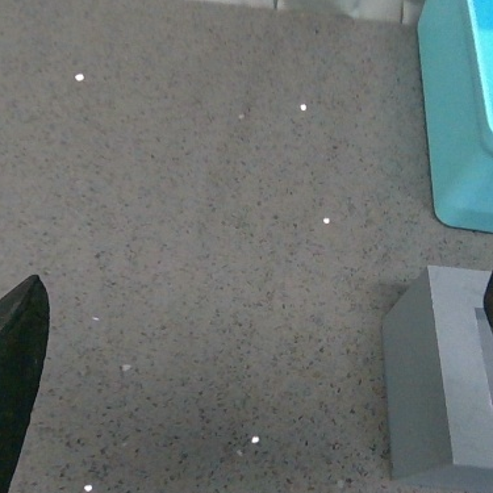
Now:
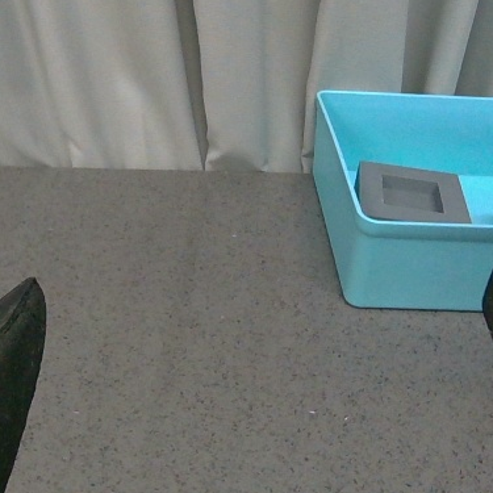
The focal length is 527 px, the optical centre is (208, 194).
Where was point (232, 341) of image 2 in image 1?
[283, 251]
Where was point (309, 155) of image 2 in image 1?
[417, 1]
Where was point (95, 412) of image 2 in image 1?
[117, 321]
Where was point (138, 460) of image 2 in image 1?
[161, 387]
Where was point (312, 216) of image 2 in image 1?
[405, 88]
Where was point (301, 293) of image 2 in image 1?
[377, 197]
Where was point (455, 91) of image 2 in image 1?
out of view
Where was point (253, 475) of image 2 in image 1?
[288, 423]
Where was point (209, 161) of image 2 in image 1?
out of view
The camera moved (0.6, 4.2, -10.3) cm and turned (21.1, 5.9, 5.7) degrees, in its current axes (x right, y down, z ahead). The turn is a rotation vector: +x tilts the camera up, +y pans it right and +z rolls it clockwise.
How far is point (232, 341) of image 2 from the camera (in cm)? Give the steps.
Match in image 1: (283, 251)
Lens distortion: small
With the camera's turn undone = (283, 251) rotated by (-21.1, -5.9, -5.7) degrees = (249, 457)
Disparity in y = 457 − 341 = 116 px
Pixels from centre = 457 − 194 = 263 px
Depth = (focal length × move down − pixels from centre × move ahead) / disparity = (527 × 4.2 − 263 × (-10.3)) / 116 = (2213.4 − (-2708.9)) / 116 = 4922.3 / 116 = 42.4 cm
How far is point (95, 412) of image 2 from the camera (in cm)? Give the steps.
Match in image 1: (117, 321)
Lens distortion: small
With the camera's turn undone = (117, 321) rotated by (-21.1, -5.9, -5.7) degrees = (64, 579)
Disparity in y = 579 − 412 = 167 px
Pixels from centre = 579 − 194 = 385 px
Depth = (focal length × move down − pixels from centre × move ahead) / disparity = (527 × 4.2 − 385 × (-10.3)) / 167 = (2213.4 − (-3965.5)) / 167 = 6178.9 / 167 = 37.0 cm
